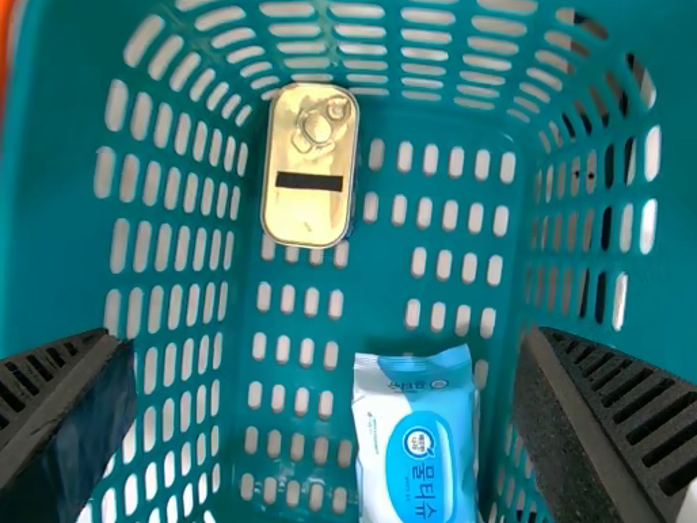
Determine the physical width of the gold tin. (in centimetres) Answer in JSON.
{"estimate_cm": 5.8}

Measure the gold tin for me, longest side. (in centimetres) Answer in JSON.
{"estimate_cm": 10.2}

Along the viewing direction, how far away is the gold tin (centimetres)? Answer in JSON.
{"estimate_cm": 33.2}

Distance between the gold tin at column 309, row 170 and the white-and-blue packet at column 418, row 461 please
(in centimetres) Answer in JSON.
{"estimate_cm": 19.6}

